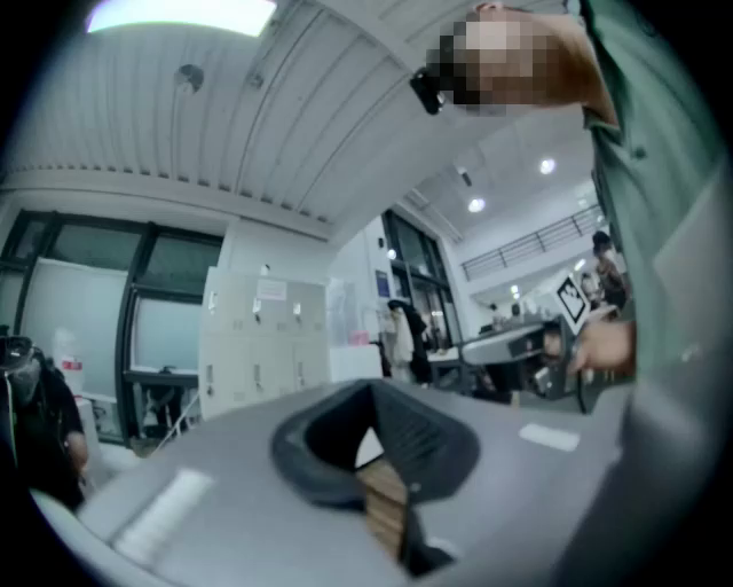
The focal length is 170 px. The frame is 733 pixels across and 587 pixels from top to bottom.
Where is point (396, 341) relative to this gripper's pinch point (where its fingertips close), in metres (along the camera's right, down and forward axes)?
(0.358, 0.546, 2.005)

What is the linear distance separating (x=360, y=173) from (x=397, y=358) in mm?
2167

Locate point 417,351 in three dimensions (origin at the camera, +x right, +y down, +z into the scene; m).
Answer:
(0.659, 0.768, 2.178)

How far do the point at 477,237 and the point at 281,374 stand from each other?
7.30 m

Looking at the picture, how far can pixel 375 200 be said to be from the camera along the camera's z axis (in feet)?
5.24

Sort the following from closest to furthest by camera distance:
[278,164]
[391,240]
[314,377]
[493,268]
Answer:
[314,377], [278,164], [391,240], [493,268]

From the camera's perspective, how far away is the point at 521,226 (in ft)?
15.22

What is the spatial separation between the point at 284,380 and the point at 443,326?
4.22 metres

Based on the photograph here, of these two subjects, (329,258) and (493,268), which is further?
(493,268)

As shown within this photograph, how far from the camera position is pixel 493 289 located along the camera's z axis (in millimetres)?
5389

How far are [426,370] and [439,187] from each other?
485.8 centimetres

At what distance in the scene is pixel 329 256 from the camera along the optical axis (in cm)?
220.3

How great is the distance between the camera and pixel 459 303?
16.887ft

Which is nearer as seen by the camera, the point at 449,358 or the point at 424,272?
the point at 449,358

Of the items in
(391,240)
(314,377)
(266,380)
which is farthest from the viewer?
(391,240)

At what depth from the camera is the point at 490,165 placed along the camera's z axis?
3554mm

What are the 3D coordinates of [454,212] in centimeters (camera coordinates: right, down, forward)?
(300.3, -282.5, 532.1)

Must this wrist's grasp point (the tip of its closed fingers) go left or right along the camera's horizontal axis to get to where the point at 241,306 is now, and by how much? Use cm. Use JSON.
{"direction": "left", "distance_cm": 84.9}

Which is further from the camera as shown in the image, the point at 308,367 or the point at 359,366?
the point at 359,366

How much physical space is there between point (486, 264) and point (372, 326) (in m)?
5.81

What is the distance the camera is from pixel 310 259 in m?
2.00

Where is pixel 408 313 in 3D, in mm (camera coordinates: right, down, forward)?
(546, 269, 2279)

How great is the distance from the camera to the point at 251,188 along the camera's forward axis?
1.47 m

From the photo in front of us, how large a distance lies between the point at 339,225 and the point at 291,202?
63.9 centimetres

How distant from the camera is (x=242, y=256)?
1482 millimetres

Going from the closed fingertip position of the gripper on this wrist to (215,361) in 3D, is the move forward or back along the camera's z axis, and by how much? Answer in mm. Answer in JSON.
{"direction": "forward", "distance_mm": 682}

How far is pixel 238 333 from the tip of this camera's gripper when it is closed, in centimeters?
118.7
